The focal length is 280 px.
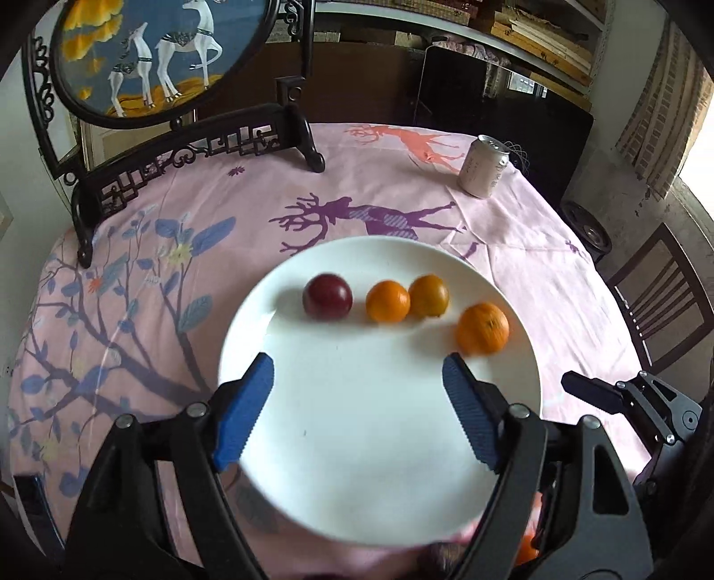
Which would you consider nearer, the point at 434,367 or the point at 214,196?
the point at 434,367

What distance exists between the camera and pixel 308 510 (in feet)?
0.407

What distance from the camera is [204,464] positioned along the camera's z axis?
5.0cm

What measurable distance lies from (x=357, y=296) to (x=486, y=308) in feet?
0.370

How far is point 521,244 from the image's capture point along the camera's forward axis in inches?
12.66

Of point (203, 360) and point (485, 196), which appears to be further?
point (485, 196)

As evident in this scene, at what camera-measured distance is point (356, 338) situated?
223mm

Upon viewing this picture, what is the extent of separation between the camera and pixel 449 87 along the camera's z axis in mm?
2023

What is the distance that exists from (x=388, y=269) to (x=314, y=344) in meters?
0.098

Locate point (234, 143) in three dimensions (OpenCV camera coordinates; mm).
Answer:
(-185, -210, 346)

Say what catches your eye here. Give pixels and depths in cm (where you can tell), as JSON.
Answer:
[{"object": "larger orange", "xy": [483, 328], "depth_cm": 20.5}, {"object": "white plate", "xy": [357, 446], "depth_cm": 17.3}, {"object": "dark red plum", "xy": [326, 297], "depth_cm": 20.7}, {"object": "chair", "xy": [660, 308]}, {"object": "pale drink can", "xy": [484, 166], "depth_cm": 34.6}, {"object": "black-framed deer screen", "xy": [169, 58]}]

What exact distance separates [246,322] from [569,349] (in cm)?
33.5

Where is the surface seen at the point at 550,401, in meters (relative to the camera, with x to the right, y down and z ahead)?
(0.192, 0.118, 0.204)

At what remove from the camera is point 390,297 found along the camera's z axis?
0.217 m

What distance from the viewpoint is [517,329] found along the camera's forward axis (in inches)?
8.60

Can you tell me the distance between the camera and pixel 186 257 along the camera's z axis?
10.03 inches

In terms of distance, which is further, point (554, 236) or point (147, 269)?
point (554, 236)
